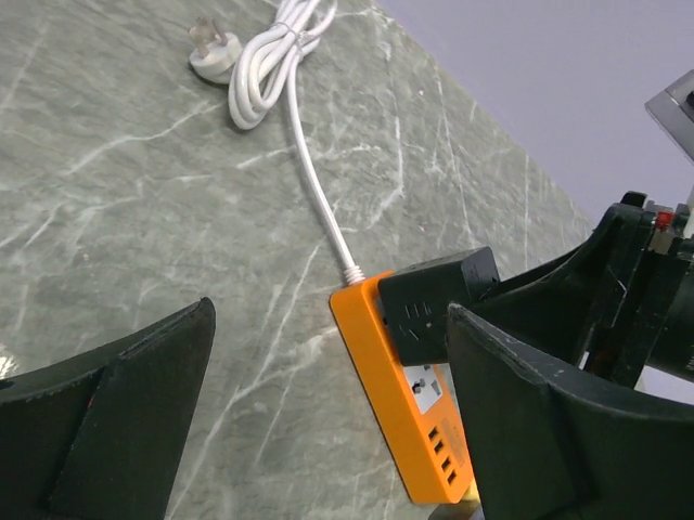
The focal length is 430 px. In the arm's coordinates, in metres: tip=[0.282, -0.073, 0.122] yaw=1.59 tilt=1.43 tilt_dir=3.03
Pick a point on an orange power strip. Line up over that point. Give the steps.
Orange power strip: at (413, 405)
Where the gripper would land: (191, 370)
Gap right in the picture: about 0.138 m
Gap up in the picture: about -0.005 m
Picture right, in the arm's axes = (cos(yaw), sin(yaw)) = (cos(1.59), sin(1.59)) = (-0.019, 1.000)
Picture up, in the arm's axes = (-sin(yaw), cos(yaw)) = (-1.000, -0.019)
Move = gap right * picture right + gap up * picture up = 0.138 * (-0.019, 1.000) + (-0.005) * (-1.000, -0.019) = (0.002, 0.138) m
Target = tip + move = (0.282, -0.073) + (0.002, 0.138) = (0.284, 0.065) m
Length of the move = sqrt(0.002^2 + 0.138^2) = 0.138 m
Lined up before moving (within 0.02 m)? 0.138 >= 0.02, so no
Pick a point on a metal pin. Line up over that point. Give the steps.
Metal pin: at (193, 33)
Where the gripper would land: (191, 370)
Gap right in the picture: about -0.050 m
Gap up in the picture: about 0.218 m
Picture right, in the arm's axes = (cos(yaw), sin(yaw)) = (cos(1.59), sin(1.59)) = (-0.019, 1.000)
Picture up, in the arm's axes = (-sin(yaw), cos(yaw)) = (-1.000, -0.019)
Move = gap right * picture right + gap up * picture up = -0.050 * (-0.019, 1.000) + 0.218 * (-1.000, -0.019) = (-0.217, -0.054) m
Target = tip + move = (0.282, -0.073) + (-0.217, -0.054) = (0.065, -0.127) m
Length of the move = sqrt((-0.217)^2 + (-0.054)^2) = 0.224 m
Lined up before moving (within 0.02 m)? 0.224 >= 0.02, so no
